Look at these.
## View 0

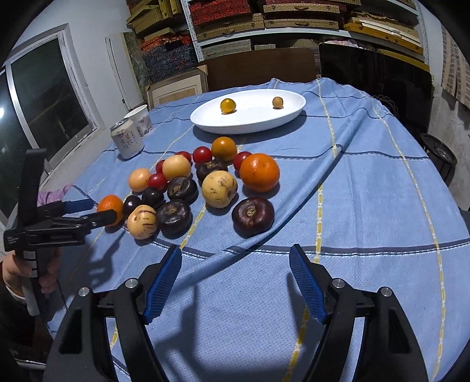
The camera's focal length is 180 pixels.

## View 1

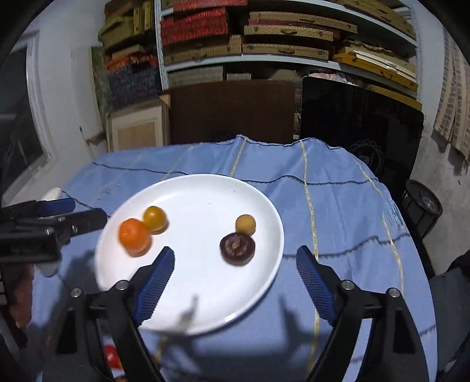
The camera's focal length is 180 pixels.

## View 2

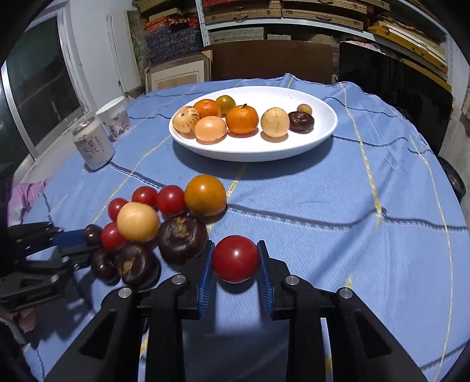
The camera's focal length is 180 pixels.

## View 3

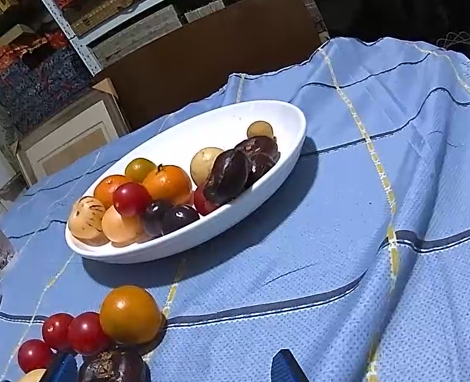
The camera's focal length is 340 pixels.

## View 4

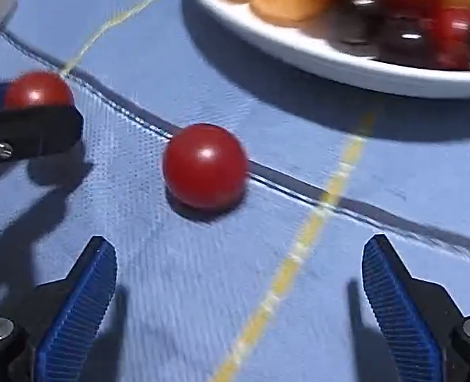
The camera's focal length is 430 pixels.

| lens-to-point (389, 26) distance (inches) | 6.7 |
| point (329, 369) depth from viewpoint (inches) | 5.0 |
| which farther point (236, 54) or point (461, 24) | point (236, 54) |
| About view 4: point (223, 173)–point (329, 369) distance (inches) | 2.9 |
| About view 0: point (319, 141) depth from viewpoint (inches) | 10.5 |
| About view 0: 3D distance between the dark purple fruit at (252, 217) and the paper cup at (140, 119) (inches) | 16.9 |
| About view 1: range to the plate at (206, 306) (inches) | 6.7 |
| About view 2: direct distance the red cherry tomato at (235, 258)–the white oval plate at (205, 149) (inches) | 4.9 |
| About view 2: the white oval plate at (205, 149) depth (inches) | 7.3 |
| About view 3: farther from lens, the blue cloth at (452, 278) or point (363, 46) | point (363, 46) |
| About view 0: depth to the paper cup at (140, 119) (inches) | 15.9 |
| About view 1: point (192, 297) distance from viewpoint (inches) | 7.0 |
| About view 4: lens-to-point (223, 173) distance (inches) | 5.7 |
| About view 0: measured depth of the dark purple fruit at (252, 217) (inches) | 6.7 |
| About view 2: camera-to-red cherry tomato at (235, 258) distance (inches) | 4.0 |
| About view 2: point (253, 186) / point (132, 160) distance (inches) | 8.2 |
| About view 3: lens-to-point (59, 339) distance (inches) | 7.8 |
